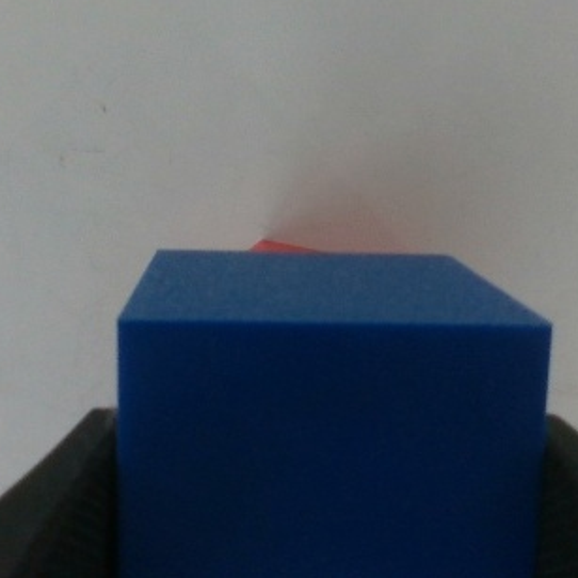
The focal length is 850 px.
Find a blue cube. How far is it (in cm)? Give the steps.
Pixel: (332, 435)
Opposite edges: (119, 418), (543, 418)
Size in the image = 543 − 119 = 424 px
True size ≈ 5.2 cm
Depth = focal length × true size / size in the image = 850 × 5.2 / 424 = 10.4 cm
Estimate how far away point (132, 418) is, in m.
0.10
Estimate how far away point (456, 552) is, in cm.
10.6
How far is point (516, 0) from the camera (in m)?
0.24
